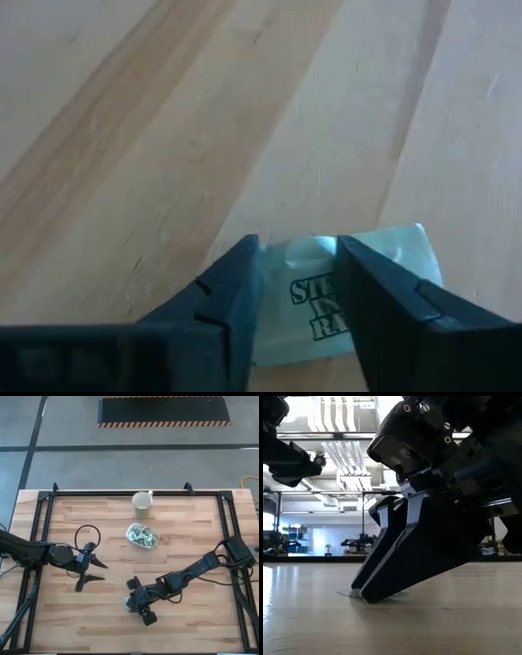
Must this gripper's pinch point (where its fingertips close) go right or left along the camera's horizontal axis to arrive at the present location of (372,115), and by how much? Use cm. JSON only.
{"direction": "right", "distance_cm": 2.7}

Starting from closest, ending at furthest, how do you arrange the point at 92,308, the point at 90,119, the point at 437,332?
the point at 437,332, the point at 92,308, the point at 90,119

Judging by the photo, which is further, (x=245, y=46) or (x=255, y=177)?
(x=245, y=46)

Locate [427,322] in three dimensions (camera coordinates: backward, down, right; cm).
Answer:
(-6.0, 2.2, 2.8)

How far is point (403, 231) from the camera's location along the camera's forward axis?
0.101 metres

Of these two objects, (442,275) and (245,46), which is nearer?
(442,275)

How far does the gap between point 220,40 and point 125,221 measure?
83 millimetres

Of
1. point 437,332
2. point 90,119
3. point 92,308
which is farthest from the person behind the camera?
point 90,119

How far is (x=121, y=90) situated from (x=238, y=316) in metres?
0.100

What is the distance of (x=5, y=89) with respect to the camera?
0.131 metres

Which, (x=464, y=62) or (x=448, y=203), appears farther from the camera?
(x=464, y=62)

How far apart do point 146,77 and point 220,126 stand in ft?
0.121

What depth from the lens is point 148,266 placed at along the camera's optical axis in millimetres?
105

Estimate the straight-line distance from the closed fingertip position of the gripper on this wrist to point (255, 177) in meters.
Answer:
0.030

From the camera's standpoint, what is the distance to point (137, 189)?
0.378ft

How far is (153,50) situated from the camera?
14.1 centimetres

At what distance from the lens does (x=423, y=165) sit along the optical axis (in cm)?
12.0

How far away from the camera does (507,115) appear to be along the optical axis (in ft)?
0.427

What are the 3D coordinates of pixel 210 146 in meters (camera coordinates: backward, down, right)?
(-0.122, -0.017, -0.017)

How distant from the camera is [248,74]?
136 millimetres

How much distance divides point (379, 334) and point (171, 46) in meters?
0.127

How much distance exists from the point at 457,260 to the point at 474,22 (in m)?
0.112

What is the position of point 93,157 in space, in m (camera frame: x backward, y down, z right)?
(-0.120, -0.013, -0.056)

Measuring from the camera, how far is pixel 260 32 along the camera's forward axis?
0.146 m

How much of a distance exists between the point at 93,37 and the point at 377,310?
0.144m

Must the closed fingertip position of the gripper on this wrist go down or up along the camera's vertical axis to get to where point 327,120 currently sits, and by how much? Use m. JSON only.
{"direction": "up", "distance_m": 0.045}

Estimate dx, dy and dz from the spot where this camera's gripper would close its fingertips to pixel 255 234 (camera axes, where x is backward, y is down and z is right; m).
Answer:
(0.002, -0.006, -0.016)
